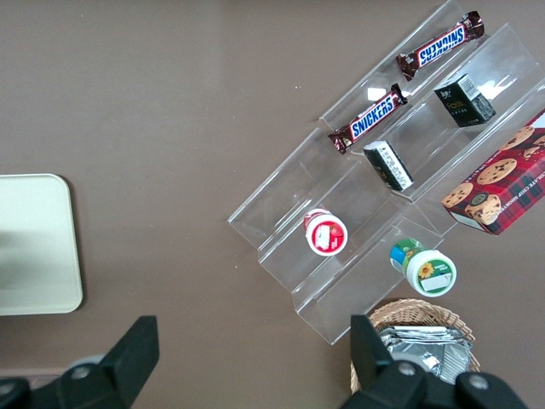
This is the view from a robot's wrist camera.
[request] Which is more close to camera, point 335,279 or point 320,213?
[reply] point 320,213
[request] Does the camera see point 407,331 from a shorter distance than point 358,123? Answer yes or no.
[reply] no
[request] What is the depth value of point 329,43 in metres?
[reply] 0.566m
